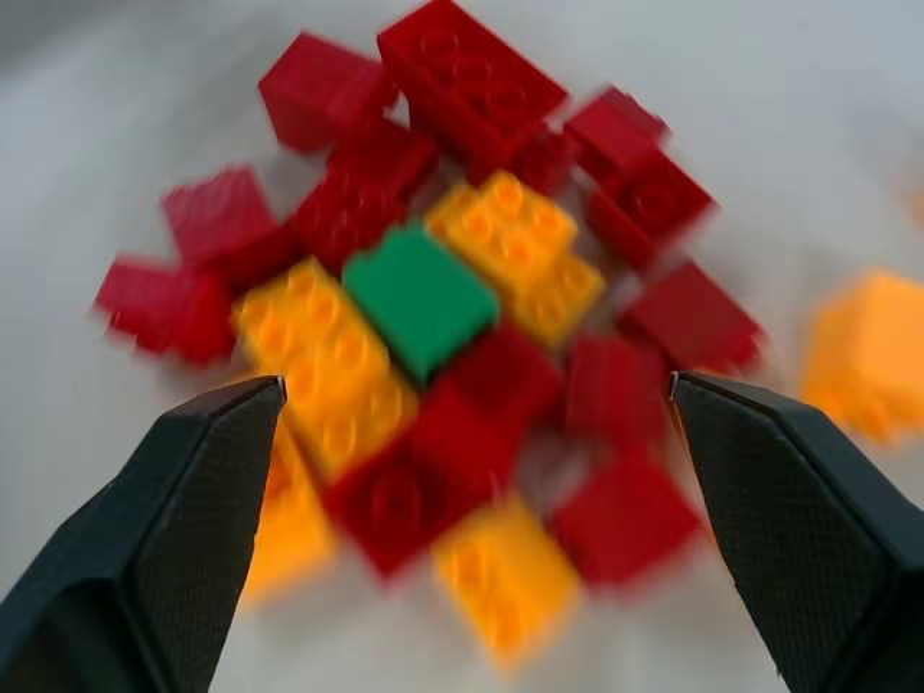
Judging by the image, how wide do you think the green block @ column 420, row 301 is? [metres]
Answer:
I'd put it at 0.040 metres.
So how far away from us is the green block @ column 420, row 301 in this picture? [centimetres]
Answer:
About 16.1 centimetres.
